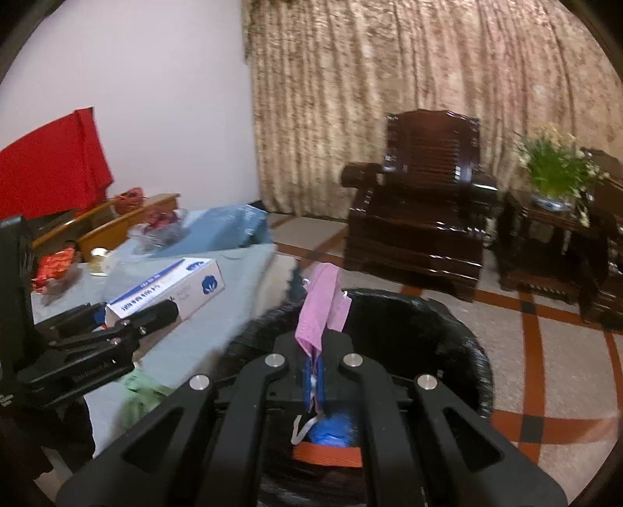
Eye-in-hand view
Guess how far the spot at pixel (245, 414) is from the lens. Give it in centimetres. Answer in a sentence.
The camera is separated from the spot at pixel (245, 414) by 5.6cm.
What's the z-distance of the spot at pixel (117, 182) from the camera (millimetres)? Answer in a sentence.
Relative to the camera, the spot at pixel (117, 182) sits at a depth of 1323mm.
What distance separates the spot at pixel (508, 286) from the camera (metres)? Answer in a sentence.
The z-distance from the camera to the spot at pixel (508, 286) is 1.007m.
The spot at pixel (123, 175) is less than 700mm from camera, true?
No.
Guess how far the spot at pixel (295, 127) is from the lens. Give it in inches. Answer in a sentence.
From where the picture was taken, the spot at pixel (295, 127) is about 82.6in away.
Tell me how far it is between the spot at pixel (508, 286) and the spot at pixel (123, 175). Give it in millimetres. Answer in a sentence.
A straight line from the spot at pixel (508, 286) to the spot at pixel (123, 175) would be 2747mm long.
